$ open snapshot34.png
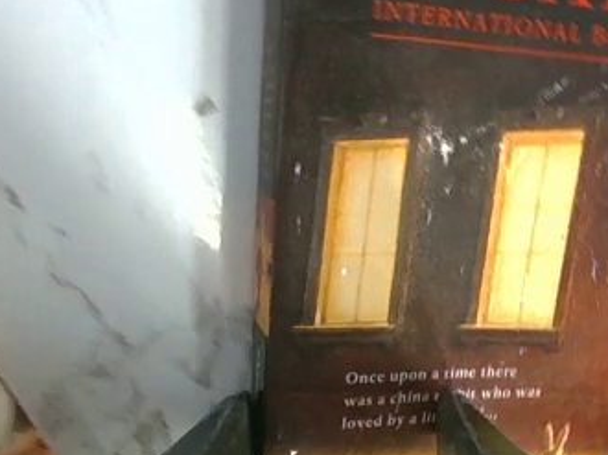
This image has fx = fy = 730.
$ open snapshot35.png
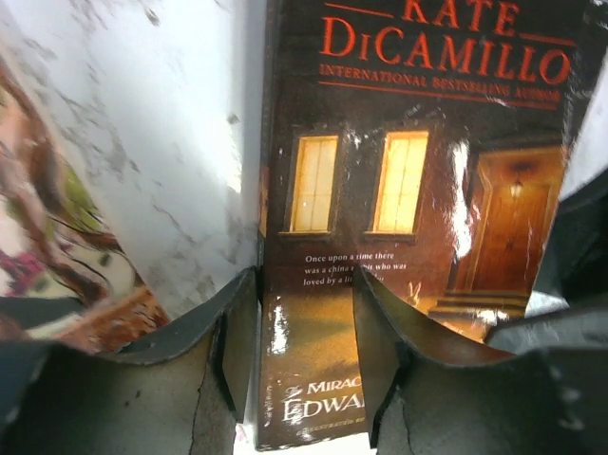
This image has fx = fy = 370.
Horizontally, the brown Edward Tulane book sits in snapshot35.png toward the right.
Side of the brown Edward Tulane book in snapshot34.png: right.
